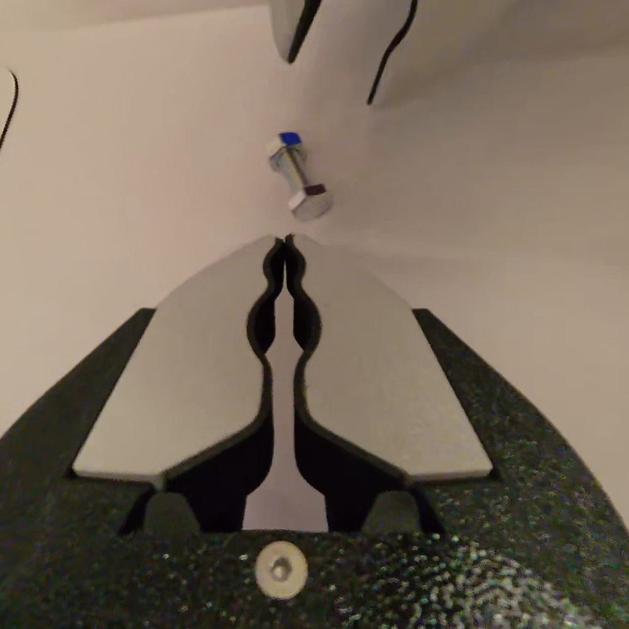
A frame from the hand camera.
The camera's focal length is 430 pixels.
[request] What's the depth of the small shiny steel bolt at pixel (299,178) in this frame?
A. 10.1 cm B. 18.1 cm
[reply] B
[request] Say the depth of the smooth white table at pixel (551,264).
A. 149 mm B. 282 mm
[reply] A
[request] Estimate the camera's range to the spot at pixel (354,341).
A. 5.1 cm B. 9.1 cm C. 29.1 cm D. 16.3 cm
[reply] B
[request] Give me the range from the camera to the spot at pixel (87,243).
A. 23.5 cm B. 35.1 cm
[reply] A
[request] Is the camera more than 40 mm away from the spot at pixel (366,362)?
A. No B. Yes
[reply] B
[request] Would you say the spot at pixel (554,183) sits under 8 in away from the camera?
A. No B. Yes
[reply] B
